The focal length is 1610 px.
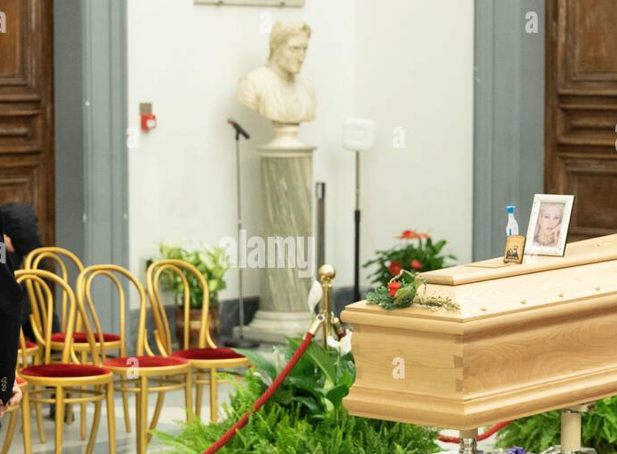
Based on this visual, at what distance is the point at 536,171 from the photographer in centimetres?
1107

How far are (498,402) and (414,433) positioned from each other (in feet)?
4.15

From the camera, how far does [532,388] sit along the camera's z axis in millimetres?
4784

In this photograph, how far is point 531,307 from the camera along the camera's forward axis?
4.77 m

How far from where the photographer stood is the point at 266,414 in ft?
19.0

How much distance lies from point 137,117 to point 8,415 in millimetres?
3110

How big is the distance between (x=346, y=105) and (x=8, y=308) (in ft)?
27.2

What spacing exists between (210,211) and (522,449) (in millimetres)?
5222

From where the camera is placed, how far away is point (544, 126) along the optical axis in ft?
36.5

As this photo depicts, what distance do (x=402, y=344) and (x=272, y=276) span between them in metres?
6.28

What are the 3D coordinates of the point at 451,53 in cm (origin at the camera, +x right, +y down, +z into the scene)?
(100, -121, 1131)

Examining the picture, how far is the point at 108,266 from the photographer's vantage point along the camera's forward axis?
25.2 feet

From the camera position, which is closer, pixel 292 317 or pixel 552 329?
pixel 552 329

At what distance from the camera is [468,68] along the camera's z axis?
1121 centimetres

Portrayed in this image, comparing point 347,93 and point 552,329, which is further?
point 347,93

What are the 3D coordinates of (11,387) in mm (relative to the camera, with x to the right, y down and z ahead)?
(-706, 381, 3806)

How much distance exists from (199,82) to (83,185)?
122cm

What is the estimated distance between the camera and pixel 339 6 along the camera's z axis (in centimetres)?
1168

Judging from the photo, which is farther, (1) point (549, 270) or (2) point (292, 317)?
(2) point (292, 317)

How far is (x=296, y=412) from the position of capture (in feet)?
19.2

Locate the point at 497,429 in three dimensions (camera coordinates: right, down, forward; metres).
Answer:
(0.75, 0.81, 6.40)
